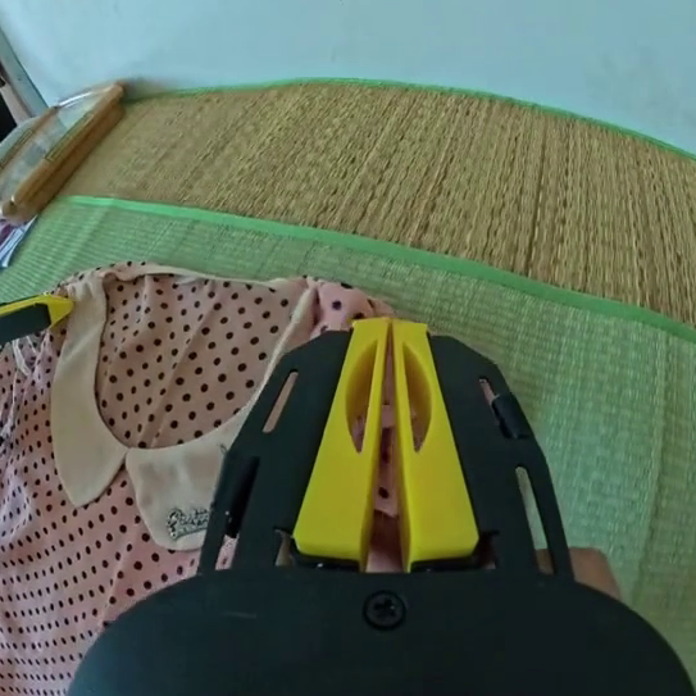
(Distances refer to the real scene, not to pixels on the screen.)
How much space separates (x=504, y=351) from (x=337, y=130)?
1.472ft

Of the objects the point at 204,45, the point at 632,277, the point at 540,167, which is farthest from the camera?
the point at 204,45

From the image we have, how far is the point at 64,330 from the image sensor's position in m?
0.441

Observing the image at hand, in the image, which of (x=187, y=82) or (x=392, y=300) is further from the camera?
(x=187, y=82)

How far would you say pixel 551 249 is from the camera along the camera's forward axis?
14.48 inches

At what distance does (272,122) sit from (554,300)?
57.2 cm

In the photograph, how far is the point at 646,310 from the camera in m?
0.310

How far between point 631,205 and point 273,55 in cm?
73.3

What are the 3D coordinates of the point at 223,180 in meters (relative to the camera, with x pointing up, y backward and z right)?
(0.273, -0.544, -0.211)

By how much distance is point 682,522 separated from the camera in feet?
0.741

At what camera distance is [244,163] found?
550 mm

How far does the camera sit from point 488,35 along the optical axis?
41.5 cm

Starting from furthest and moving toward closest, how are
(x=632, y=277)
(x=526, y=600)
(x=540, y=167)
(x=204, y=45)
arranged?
(x=204, y=45), (x=540, y=167), (x=632, y=277), (x=526, y=600)

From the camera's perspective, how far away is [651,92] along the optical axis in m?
0.346

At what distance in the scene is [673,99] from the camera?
0.330 m

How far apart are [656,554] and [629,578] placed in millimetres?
35

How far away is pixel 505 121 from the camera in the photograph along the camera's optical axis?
46.9 centimetres

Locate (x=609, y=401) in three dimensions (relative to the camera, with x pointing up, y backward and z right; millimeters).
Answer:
(-55, -289, 251)

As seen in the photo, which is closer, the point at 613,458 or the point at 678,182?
the point at 613,458

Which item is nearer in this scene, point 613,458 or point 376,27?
point 613,458

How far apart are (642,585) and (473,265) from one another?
1.229ft

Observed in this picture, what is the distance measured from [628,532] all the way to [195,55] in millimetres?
1155

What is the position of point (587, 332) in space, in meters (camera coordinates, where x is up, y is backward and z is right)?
(0.014, -0.320, 0.246)
